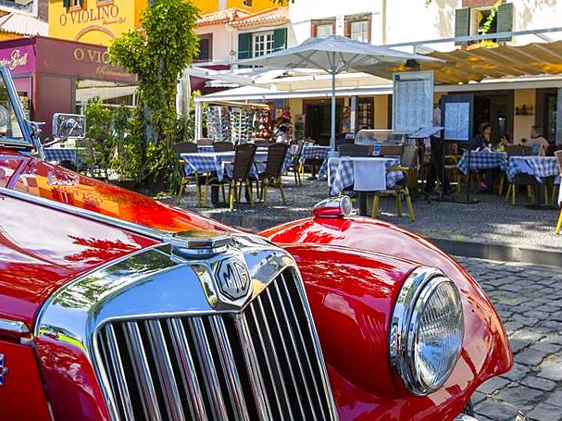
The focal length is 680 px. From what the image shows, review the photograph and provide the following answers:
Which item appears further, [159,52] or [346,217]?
[159,52]

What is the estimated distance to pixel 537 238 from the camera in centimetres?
808

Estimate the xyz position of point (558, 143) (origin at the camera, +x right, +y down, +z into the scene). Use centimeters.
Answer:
(647, -157, 1658)

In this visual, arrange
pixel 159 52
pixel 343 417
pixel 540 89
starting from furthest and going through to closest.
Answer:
pixel 540 89 > pixel 159 52 > pixel 343 417

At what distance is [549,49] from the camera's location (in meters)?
13.9

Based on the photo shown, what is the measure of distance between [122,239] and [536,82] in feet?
56.7

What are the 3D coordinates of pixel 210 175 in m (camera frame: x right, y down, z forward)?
(-1.08, -0.54, 10.27)

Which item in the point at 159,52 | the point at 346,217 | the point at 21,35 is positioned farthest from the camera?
the point at 21,35

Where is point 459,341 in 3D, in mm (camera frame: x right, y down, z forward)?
(524, 388, 2063)

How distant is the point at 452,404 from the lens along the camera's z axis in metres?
2.10

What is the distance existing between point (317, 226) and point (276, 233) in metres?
0.16

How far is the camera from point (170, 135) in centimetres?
1145

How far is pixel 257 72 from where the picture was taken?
63.7 ft

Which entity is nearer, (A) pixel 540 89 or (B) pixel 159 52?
(B) pixel 159 52

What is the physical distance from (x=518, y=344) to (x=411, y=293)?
2644 mm

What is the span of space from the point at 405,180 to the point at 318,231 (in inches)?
299

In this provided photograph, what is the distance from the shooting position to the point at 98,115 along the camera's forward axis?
11671 millimetres

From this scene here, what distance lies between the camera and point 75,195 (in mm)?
2103

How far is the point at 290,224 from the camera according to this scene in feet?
9.10

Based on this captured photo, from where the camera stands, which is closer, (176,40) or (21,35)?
(176,40)

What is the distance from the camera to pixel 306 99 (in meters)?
23.9

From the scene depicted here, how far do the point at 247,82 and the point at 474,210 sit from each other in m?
9.32

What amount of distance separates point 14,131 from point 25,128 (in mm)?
58
